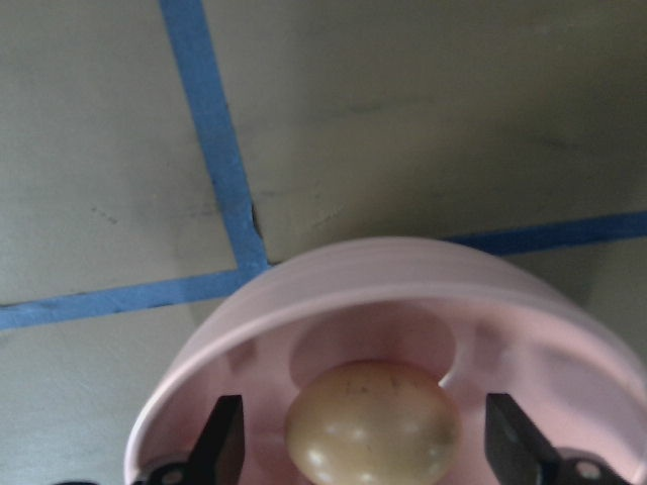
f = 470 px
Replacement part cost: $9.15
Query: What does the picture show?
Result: A rounded yellowish-brown object sits in a pink bowl between dark gripper fingers, on a grey surface marked with blue tape.
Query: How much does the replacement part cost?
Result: The replacement part costs $9.15.
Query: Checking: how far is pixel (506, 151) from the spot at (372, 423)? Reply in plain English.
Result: Around 8.7 cm.
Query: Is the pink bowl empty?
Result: No, there is a rounded object in it.
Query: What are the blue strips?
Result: Strips of tape
